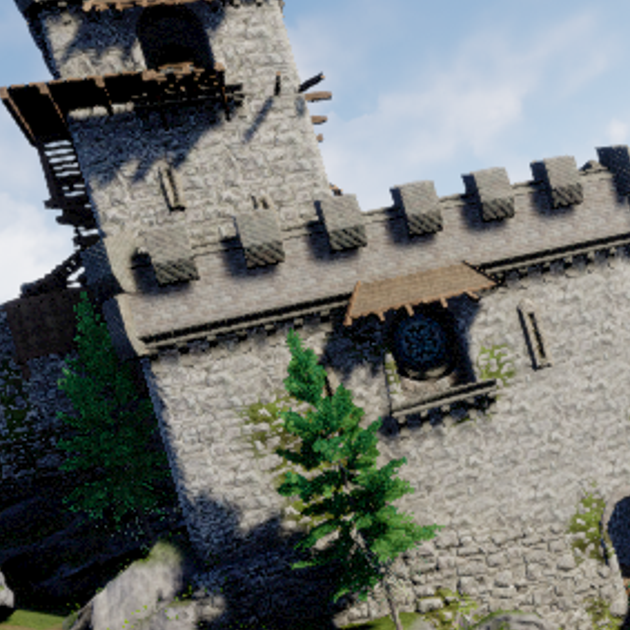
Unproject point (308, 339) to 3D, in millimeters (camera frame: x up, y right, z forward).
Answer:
(-1020, -64, 26445)

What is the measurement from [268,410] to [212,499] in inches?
142

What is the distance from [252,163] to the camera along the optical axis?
3361cm

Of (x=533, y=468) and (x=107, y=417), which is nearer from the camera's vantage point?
(x=533, y=468)

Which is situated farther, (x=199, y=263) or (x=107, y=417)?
(x=107, y=417)

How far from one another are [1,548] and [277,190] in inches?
778

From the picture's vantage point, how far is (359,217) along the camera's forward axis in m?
26.7

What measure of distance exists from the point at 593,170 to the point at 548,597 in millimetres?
17135

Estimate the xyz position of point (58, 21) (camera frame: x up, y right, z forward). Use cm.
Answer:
(1178, -1007, 3429)

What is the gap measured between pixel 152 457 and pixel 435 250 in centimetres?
1523

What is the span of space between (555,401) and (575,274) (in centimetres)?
528

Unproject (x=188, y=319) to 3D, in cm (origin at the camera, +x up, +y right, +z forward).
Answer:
(-34, -410, 2588)

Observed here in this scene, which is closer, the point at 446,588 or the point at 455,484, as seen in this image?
the point at 446,588

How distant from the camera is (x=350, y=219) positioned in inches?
1049

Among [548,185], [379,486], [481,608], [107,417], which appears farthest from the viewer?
[107,417]

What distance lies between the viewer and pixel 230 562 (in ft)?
79.6

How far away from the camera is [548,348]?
88.7 feet

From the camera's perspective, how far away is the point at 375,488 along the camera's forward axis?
20.8m

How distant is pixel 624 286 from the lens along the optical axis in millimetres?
27977

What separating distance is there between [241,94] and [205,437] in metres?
16.1

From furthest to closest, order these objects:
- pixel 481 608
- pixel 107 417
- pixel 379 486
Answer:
pixel 107 417 → pixel 481 608 → pixel 379 486

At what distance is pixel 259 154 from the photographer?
111ft

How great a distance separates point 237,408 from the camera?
25687mm
